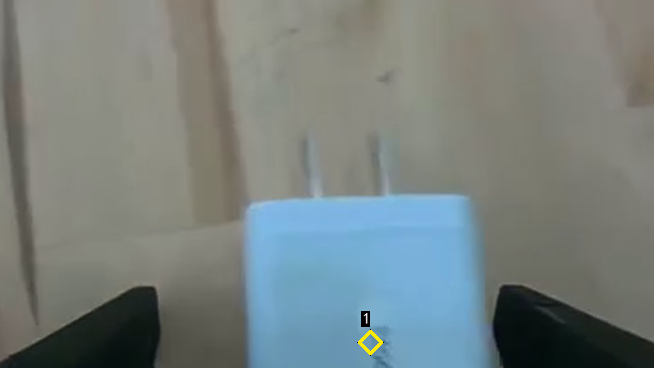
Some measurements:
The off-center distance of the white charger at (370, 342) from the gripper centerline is 4 millimeters right.
